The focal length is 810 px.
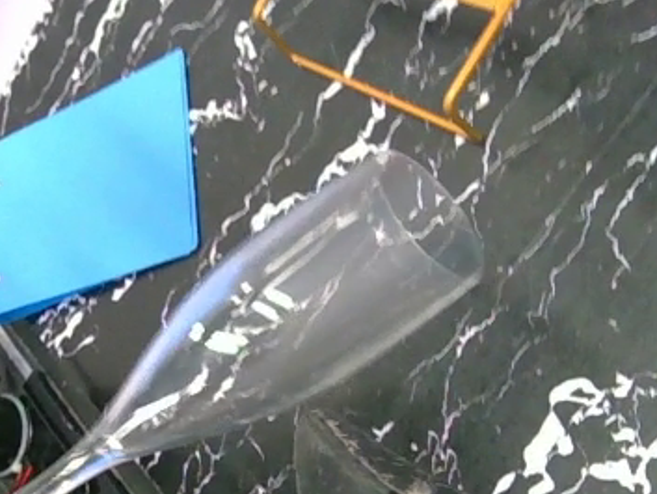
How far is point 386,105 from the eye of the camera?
49.6 cm

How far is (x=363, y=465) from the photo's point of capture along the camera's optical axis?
111 millimetres

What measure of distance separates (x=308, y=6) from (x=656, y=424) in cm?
32.6

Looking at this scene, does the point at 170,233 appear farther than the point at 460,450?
Yes

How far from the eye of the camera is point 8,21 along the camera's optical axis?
0.73m

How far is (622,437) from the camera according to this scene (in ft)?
1.26

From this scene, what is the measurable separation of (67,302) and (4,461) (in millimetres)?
132

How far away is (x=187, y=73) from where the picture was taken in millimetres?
595

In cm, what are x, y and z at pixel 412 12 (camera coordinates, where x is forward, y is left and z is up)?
(50.4, -4.4, 13.4)

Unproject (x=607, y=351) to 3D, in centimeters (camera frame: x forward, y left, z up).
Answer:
(39.9, -12.3, -4.9)

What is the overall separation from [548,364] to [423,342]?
64 millimetres

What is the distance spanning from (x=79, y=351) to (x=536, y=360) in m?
0.34

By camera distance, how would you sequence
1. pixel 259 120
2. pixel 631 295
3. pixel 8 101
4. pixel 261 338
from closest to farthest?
1. pixel 261 338
2. pixel 631 295
3. pixel 259 120
4. pixel 8 101

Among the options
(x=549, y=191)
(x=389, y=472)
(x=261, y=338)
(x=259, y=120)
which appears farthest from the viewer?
(x=259, y=120)

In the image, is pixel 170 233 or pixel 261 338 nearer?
pixel 261 338

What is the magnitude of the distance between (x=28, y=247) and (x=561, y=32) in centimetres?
40.9

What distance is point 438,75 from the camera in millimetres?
484

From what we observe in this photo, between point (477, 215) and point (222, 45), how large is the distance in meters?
0.24

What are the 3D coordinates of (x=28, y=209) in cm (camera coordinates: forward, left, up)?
(63.9, 24.6, 3.3)

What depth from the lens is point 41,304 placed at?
611 mm

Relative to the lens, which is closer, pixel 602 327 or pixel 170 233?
pixel 602 327

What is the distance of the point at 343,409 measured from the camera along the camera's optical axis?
0.46 meters

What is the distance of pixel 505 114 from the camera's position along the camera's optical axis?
17.95 inches
